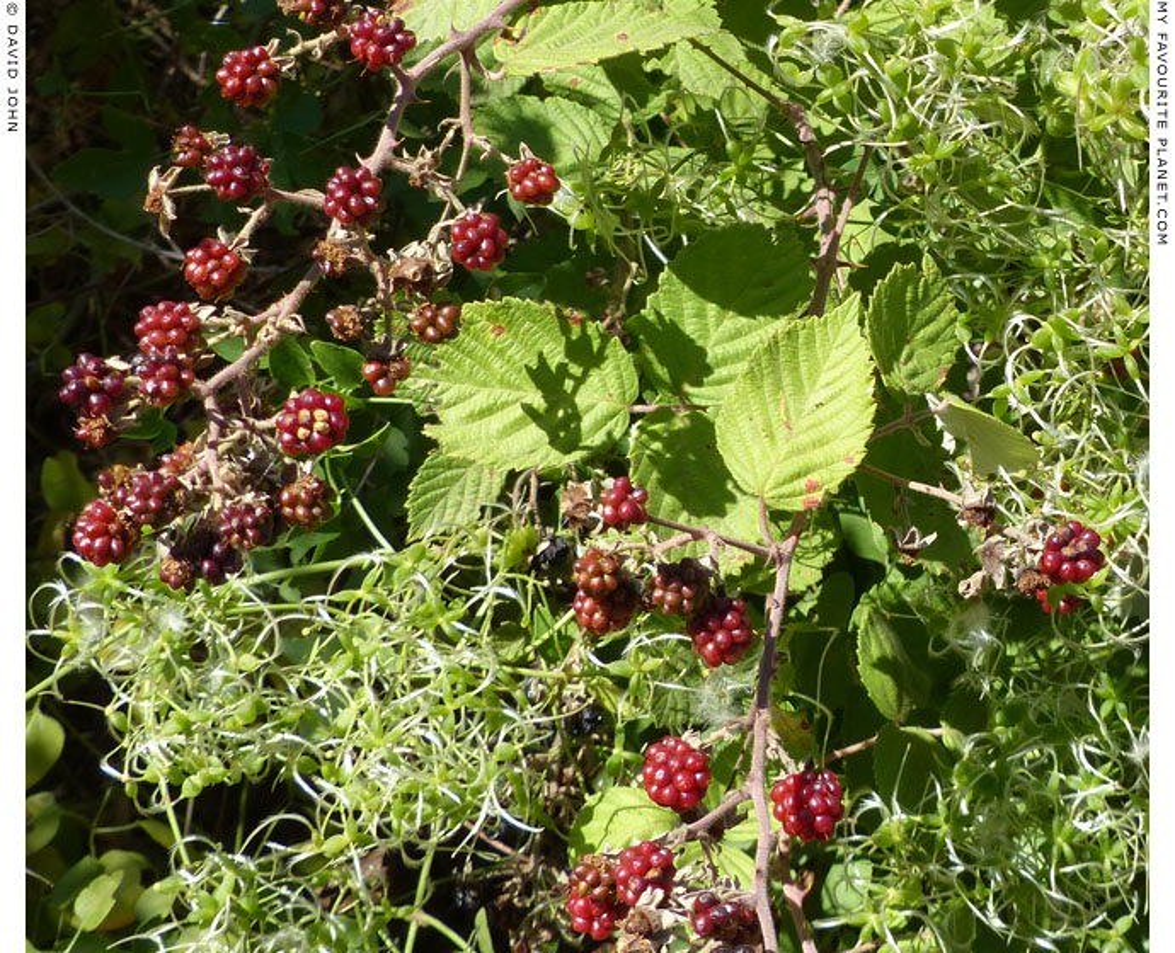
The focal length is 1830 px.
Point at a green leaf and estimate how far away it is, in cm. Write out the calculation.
Location: (528, 387)
Endpoints: (418, 382), (636, 387)
Apparent size = √((636 - 418)² + (387 - 382)²) = 218 px
Physical size ≈ 4.9 cm
Depth = focal length × physical size / apparent size = 1830 × 4.9 / 218 = 41.1 cm
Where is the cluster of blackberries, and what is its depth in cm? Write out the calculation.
Location: (615, 885)
Endpoints: (571, 918), (670, 850)
Apparent size = √((670 - 571)² + (918 - 850)²) = 120 px
Physical size ≈ 2.3 cm
Depth = focal length × physical size / apparent size = 1830 × 2.3 / 120 = 35.1 cm
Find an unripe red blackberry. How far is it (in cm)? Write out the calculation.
Location: (595, 897)
Endpoints: (593, 855), (595, 938)
Apparent size = √((595 - 593)² + (938 - 855)²) = 83 px
Physical size ≈ 1.6 cm
Depth = focal length × physical size / apparent size = 1830 × 1.6 / 83 = 35.3 cm
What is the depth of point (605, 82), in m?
0.469
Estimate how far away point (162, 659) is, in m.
0.412
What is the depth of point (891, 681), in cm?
42.3
